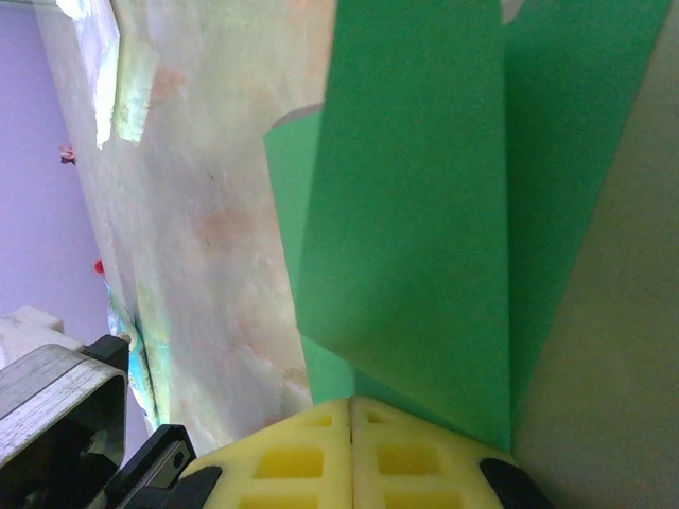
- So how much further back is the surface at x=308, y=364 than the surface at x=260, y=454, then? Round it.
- The gap is 0.04 m.
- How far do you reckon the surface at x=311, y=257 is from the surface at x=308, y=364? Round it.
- The distance is about 0.04 m.
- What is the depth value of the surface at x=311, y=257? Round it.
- About 0.09 m from the camera.
